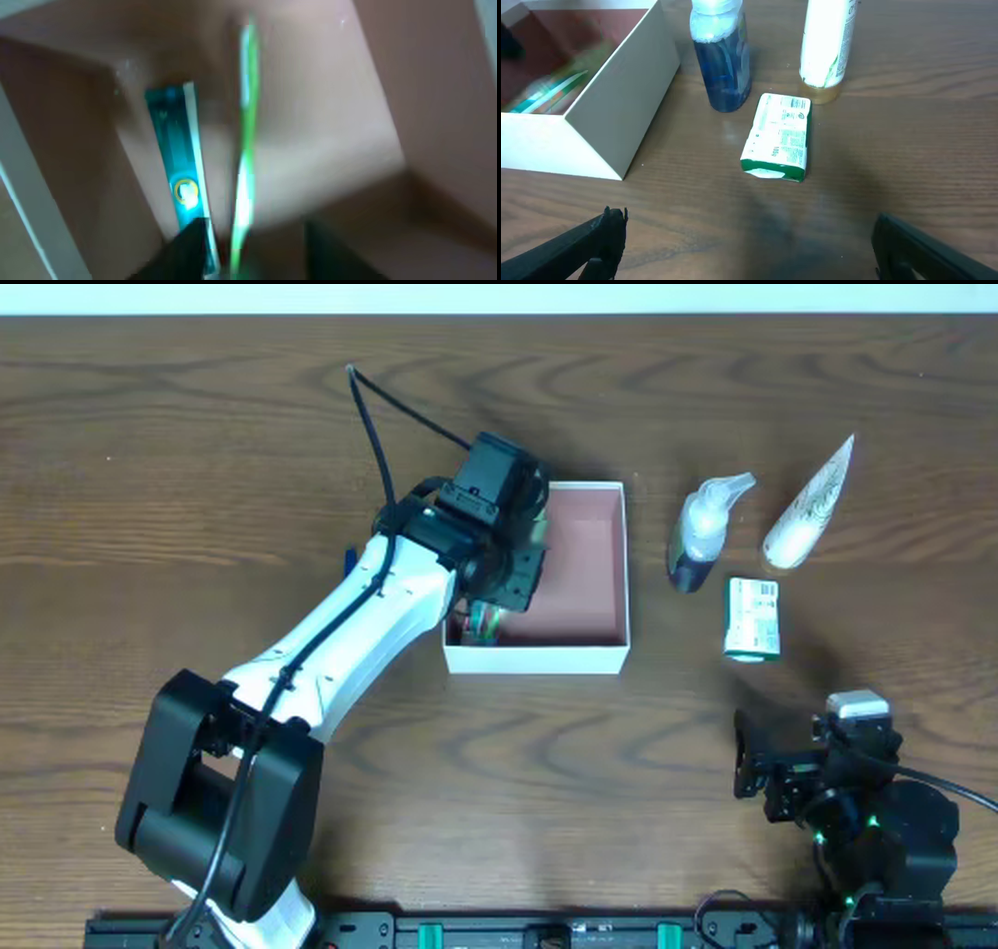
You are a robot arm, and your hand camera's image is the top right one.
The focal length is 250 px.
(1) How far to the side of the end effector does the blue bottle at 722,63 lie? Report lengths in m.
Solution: 0.024 metres to the left.
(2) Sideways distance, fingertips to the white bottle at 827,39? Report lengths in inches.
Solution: 2.8 inches to the right.
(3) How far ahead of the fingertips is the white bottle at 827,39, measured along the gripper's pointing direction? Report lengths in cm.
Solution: 17.4 centimetres.
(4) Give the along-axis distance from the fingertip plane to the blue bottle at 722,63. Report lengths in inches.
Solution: 6.9 inches.
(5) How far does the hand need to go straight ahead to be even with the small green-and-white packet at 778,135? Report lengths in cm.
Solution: 13.8 centimetres.
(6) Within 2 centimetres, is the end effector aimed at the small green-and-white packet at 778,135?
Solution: Nope.
